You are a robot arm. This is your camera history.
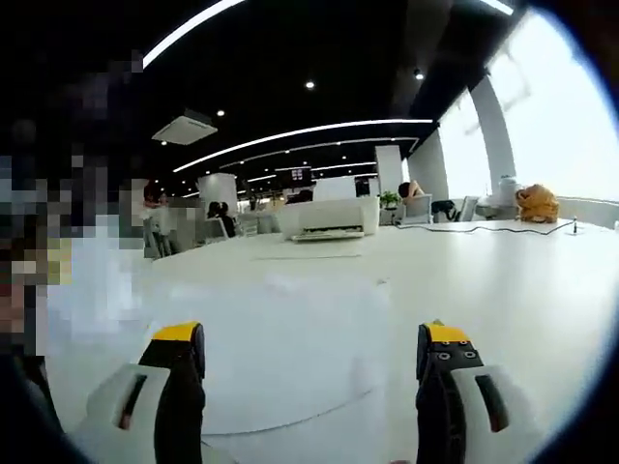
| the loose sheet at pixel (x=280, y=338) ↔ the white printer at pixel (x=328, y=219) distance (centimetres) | 66.3 |
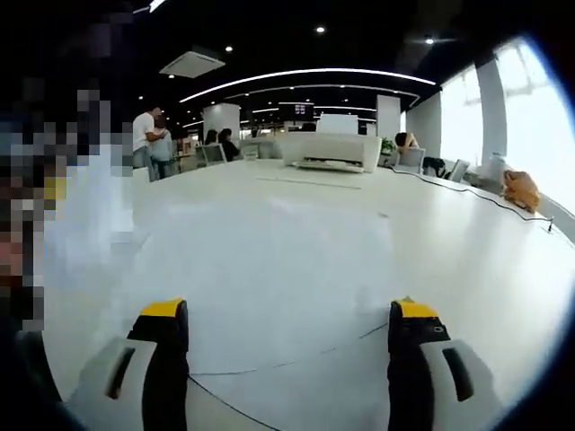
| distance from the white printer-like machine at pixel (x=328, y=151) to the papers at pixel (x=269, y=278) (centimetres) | 69.1 |
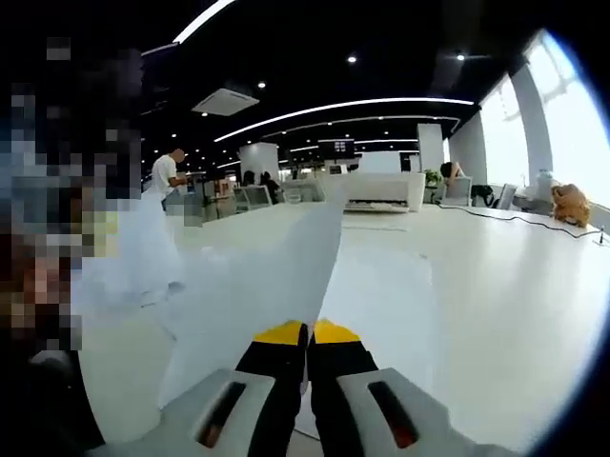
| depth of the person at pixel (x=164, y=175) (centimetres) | 180.2 |
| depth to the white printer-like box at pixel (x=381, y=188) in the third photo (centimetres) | 73.3 |
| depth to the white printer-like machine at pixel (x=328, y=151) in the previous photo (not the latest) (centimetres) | 72.8 |
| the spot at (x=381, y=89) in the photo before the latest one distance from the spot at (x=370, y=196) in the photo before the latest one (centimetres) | 536.2 |
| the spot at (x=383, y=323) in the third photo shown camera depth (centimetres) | 15.3 |
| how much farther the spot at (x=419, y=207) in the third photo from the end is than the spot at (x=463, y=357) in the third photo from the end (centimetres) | 250.1 |
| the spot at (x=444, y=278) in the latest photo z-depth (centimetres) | 20.6 |
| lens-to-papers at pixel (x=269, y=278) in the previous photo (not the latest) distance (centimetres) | 14.3 |
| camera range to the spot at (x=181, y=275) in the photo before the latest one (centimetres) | 13.9 |
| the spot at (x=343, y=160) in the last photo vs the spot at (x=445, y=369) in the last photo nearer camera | spot at (x=445, y=369) in the last photo |
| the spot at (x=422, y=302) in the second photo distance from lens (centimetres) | 10.7 |
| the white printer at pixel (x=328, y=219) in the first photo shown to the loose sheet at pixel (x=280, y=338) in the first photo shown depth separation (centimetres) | 63.6 |
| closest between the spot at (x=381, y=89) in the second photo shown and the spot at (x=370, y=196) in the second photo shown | spot at (x=370, y=196) in the second photo shown |
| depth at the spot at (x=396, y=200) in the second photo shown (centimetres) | 34.6 |
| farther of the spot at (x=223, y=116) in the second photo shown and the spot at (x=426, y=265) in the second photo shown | spot at (x=223, y=116) in the second photo shown |
